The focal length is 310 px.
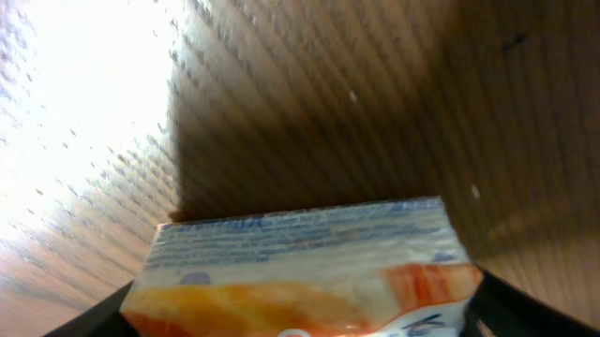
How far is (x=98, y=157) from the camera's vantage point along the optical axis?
72 millimetres

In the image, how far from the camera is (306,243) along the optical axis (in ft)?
0.228

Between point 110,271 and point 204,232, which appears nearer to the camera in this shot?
point 204,232

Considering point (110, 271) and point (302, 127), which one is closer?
point (302, 127)

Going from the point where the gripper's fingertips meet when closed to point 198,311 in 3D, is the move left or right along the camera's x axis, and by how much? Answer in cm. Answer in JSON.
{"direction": "left", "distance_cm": 2.0}

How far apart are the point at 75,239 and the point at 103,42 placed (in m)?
0.062

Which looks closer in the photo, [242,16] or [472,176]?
[242,16]

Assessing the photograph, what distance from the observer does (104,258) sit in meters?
0.094

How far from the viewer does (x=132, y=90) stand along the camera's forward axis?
0.205 feet

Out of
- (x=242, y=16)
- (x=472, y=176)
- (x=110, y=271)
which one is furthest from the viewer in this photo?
(x=110, y=271)

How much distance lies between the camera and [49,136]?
69mm

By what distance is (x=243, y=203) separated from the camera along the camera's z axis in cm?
8.1

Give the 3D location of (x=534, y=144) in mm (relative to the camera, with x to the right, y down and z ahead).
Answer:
(56, -5, 71)

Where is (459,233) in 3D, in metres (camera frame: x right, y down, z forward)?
(0.048, 0.020, 0.089)

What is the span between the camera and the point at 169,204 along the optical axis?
0.081 metres

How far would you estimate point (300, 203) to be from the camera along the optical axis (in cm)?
8.1

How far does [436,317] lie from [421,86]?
0.047 meters

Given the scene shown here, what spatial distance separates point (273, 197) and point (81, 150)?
47 millimetres

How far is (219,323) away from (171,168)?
37 mm

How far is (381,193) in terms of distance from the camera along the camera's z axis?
0.261 ft

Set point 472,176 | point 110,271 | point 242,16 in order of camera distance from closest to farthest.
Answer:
point 242,16 → point 472,176 → point 110,271

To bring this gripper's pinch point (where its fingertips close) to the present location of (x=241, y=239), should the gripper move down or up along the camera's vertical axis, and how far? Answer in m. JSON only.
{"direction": "up", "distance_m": 0.017}

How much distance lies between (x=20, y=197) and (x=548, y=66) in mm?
128

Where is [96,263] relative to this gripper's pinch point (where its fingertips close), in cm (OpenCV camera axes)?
(-6.3, -0.4, 0.0)

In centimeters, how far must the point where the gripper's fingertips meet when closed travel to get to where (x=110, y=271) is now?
6.1

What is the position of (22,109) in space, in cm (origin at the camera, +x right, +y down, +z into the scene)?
(-5.9, -1.2, 6.5)

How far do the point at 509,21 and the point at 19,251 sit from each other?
13.9 cm
